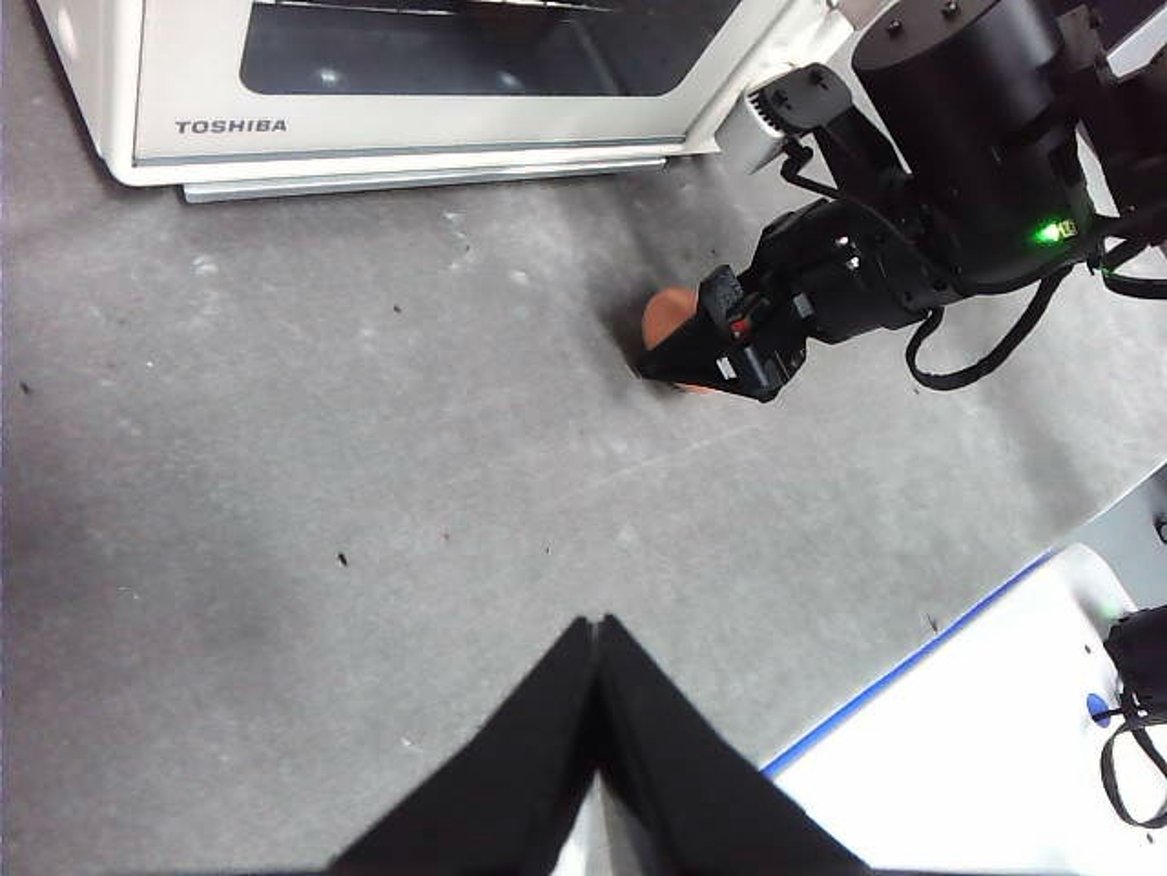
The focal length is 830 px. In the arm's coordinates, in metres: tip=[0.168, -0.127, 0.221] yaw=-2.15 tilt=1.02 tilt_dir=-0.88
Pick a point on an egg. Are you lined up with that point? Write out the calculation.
Egg: at (668, 322)
Going straight down, the gripper lands at: (337, 838)
Error right in the image ≈ 0.121 m
Error up in the image ≈ 0.246 m
Image right, in the arm's axes = (cos(yaw), sin(yaw)) = (cos(-2.15), sin(-2.15)) = (-0.547, -0.837)
Image up, in the arm's axes = (-sin(yaw), cos(yaw)) = (0.837, -0.547)
Move = error right × image right + error up × image up = 0.121 × (-0.547, -0.837) + 0.246 × (0.837, -0.547) = (0.140, -0.236) m
Goal = tip + move = (0.168, -0.127) + (0.140, -0.236) = (0.308, -0.363) m
Distance to move = √(0.140² + (-0.236)²) = 0.274 m
Lined up (within 0.02 m)? 0.274 ≥ 0.02, so no
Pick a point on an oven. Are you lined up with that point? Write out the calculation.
Oven: at (420, 92)
Going straight down, the gripper lands at: (337, 838)
Error right in the image ≈ -0.028 m (measured in the arm's xy plane; from this camera angle, the point appears right of the landing spot)
Error up in the image ≈ 0.268 m
Image right, in the arm's axes = (cos(yaw), sin(yaw)) = (cos(-2.15), sin(-2.15)) = (-0.547, -0.837)
Image up, in the arm's axes = (-sin(yaw), cos(yaw)) = (0.837, -0.547)
Move = error right × image right + error up × image up = -0.028 × (-0.547, -0.837) + 0.268 × (0.837, -0.547) = (0.240, -0.123) m
Goal = tip + move = (0.168, -0.127) + (0.240, -0.123) = (0.408, -0.250) m
Distance to move = √(0.240² + (-0.123)²) = 0.270 m
Lined up (within 0.02 m)? 0.270 ≥ 0.02, so no
